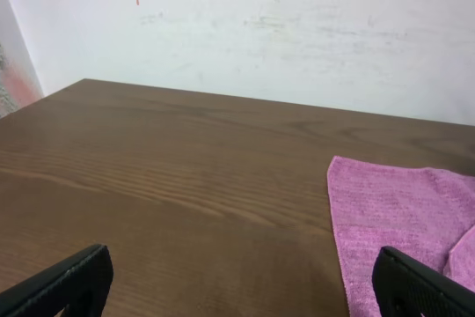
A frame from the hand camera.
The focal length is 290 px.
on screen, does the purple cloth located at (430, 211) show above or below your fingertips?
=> above
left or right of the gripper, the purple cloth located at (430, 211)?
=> right
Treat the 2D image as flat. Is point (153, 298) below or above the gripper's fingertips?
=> below
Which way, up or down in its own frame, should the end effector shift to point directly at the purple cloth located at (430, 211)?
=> down
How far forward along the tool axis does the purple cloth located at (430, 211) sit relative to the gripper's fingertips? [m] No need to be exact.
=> 0.21
